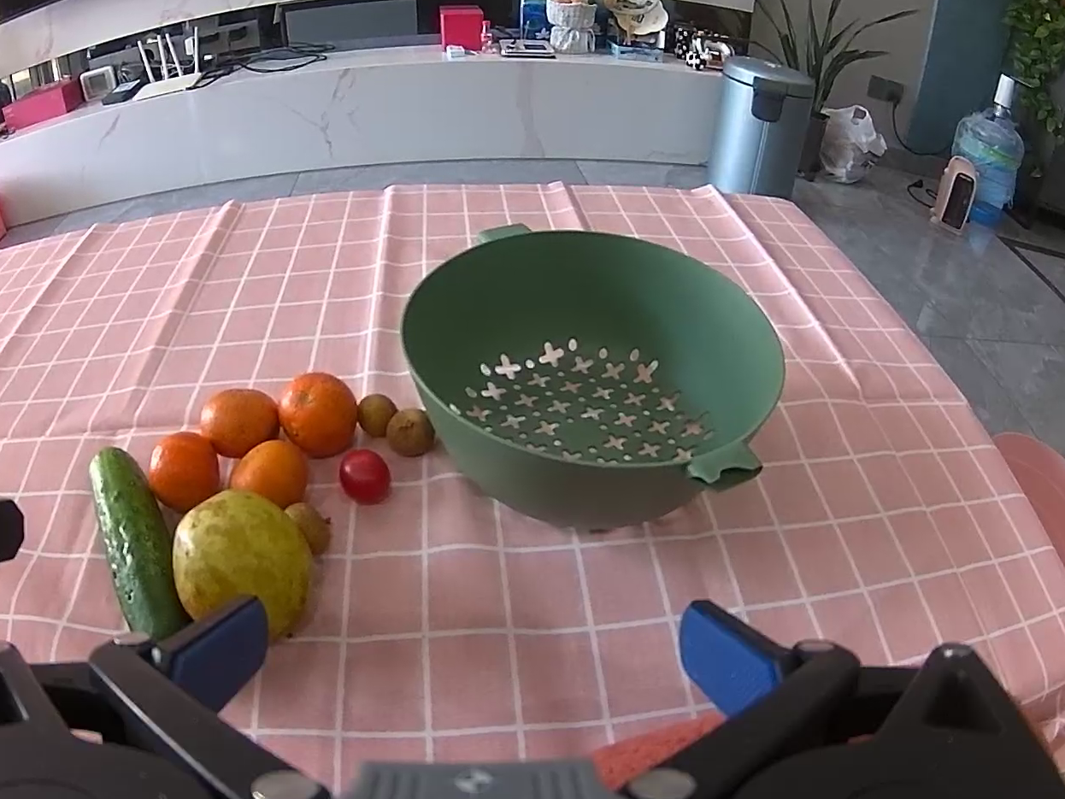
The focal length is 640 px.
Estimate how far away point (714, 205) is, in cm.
60.2
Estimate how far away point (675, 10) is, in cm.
156.2
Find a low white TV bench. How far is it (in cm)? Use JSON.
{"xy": [356, 116], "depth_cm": 157.8}
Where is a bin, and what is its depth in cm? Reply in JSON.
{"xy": [758, 125], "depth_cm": 130.8}
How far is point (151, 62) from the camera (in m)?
1.530
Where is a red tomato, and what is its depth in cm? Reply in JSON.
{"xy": [365, 475], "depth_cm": 33.1}
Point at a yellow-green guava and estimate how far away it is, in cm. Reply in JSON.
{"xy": [241, 565], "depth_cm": 24.9}
